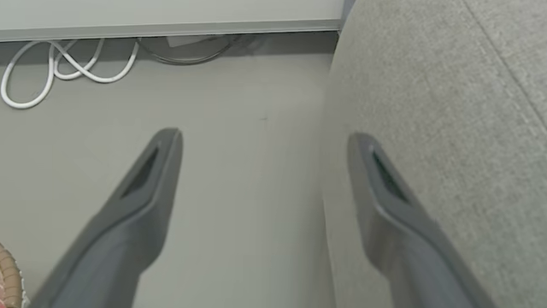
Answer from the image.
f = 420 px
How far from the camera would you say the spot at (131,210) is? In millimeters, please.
Around 79 mm

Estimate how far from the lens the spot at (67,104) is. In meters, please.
Around 0.599 m

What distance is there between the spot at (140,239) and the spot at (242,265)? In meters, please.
Around 0.398 m

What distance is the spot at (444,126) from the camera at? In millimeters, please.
Around 177 mm

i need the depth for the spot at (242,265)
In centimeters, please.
Around 46.5 cm

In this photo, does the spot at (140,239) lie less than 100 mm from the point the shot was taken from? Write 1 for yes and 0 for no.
1

